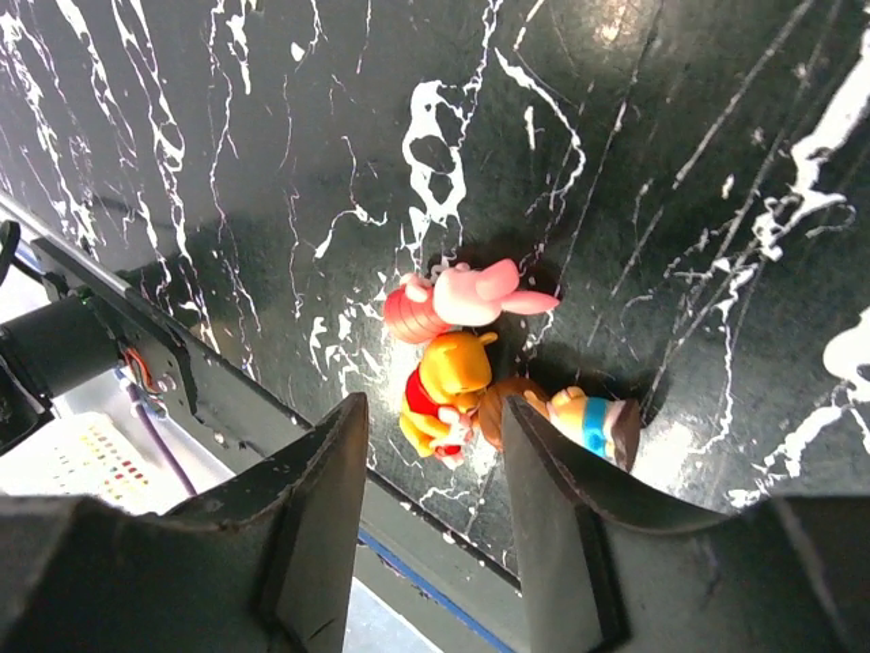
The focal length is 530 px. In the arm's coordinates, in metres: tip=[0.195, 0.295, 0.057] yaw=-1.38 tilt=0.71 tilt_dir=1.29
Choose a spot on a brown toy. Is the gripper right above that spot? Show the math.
Brown toy: pixel (487, 425)
Spot straight below the gripper: (518, 330)
Offset right in the image ≈ 0.003 m
Offset up in the image ≈ -0.024 m
Image right, in the arm's axes = (cos(yaw), sin(yaw)) = (cos(-1.38), sin(-1.38)) = (0.190, -0.982)
Image up, in the arm's axes = (-sin(yaw), cos(yaw)) = (0.982, 0.190)
Move = offset right × image right + offset up × image up = 0.003 × (0.190, -0.982) + (-0.024) × (0.982, 0.190) = (-0.023, -0.008) m
Goal = tip + move = (0.195, 0.295) + (-0.023, -0.008) = (0.172, 0.287) m
Length of the move = √((-0.023)² + (-0.008)²) = 0.024 m
Lined up (within 0.02 m)? 0.024 ≥ 0.02, so no
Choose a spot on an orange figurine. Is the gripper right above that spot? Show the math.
Orange figurine: pixel (451, 377)
Spot straight below the gripper: (518, 330)
Offset right in the image ≈ -0.011 m
Offset up in the image ≈ -0.011 m
Image right, in the arm's axes = (cos(yaw), sin(yaw)) = (cos(-1.38), sin(-1.38)) = (0.190, -0.982)
Image up, in the arm's axes = (-sin(yaw), cos(yaw)) = (0.982, 0.190)
Move = offset right × image right + offset up × image up = -0.011 × (0.190, -0.982) + (-0.011) × (0.982, 0.190) = (-0.013, 0.009) m
Goal = tip + move = (0.195, 0.295) + (-0.013, 0.009) = (0.182, 0.304) m
Length of the move = √((-0.013)² + 0.009²) = 0.016 m
Lined up (within 0.02 m)? 0.016 < 0.02, so yes
